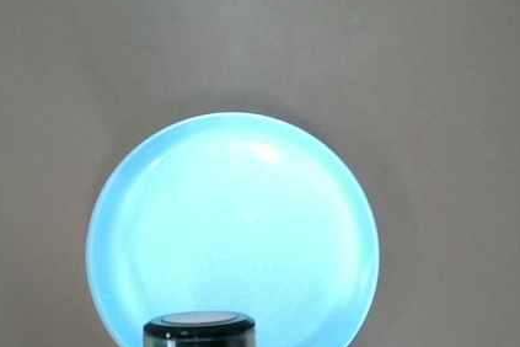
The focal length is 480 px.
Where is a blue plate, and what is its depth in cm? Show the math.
Position in the image: (231, 213)
Edges: (91, 216), (378, 274)
Size in the image = sqrt((378 - 91)^2 + (274 - 216)^2) = 293 px
Actual size: about 18.7 cm
Distance from the camera = focal length * actual size / size in the image = 480 * 18.7 / 293 = 30.6 cm
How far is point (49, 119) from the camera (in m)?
0.318
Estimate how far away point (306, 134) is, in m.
0.295
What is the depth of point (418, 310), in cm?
32.1
